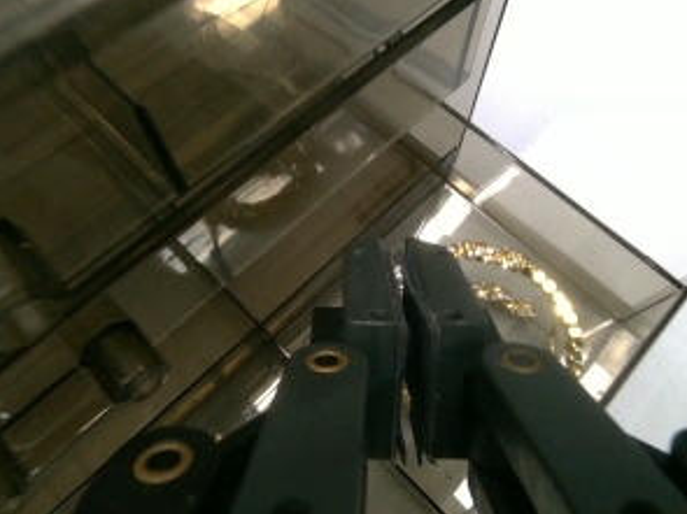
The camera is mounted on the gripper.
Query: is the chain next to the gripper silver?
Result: No, the chain is gold-coloured.
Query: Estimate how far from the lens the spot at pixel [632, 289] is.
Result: 13.1cm
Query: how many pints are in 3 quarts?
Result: There are 6 pints in 3 quarts.
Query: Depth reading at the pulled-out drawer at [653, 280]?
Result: 11.9cm
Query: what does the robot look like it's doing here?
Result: It seems to be putting gold jewelry into an open clear drawer or taking it out.
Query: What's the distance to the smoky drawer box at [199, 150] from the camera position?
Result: 7.1cm
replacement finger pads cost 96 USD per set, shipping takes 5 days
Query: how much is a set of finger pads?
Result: 96 USD
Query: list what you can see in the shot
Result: A dark gripper, a smoky see-through drawer box with an open drawer, a shiny gold chain-like piece and a pale surface.
